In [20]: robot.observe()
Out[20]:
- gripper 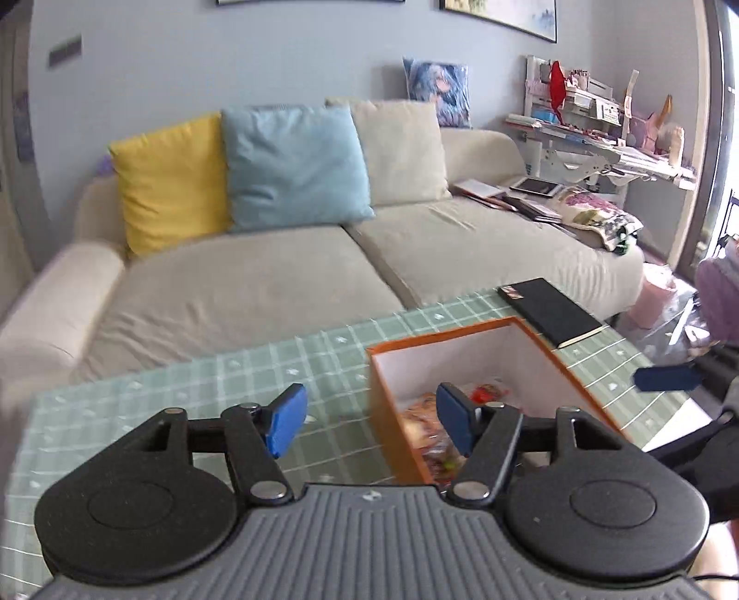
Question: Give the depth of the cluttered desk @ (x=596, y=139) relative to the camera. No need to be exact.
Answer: 42 inches

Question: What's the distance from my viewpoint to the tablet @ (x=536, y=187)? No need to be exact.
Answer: 50 inches

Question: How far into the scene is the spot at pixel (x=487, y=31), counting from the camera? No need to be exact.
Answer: 48 inches

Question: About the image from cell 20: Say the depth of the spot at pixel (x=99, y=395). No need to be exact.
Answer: 18 inches

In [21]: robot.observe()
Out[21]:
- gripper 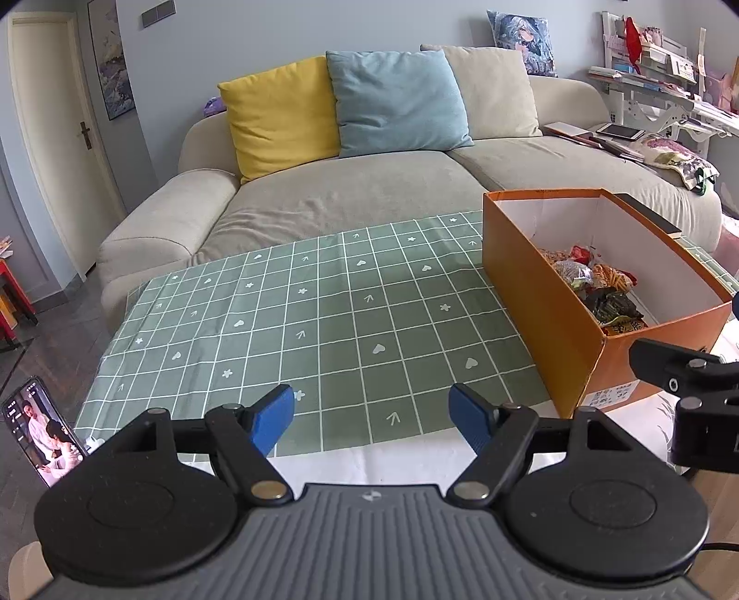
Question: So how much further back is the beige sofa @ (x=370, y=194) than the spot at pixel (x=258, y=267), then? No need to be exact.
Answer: 7 inches

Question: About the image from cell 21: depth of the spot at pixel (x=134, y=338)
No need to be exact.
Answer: 19 inches

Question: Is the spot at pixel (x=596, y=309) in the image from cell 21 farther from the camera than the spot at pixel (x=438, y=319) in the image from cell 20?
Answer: no

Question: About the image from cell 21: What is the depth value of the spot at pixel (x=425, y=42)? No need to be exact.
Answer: 46 inches

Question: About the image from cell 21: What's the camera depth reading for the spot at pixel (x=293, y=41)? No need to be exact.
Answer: 43 inches

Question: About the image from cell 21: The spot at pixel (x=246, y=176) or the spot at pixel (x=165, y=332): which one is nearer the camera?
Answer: the spot at pixel (x=165, y=332)

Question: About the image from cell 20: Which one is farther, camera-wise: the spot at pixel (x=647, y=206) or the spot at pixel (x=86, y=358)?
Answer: the spot at pixel (x=647, y=206)

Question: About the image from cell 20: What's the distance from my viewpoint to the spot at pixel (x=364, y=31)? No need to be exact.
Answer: 43 inches

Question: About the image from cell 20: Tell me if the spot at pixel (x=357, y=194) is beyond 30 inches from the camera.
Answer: yes

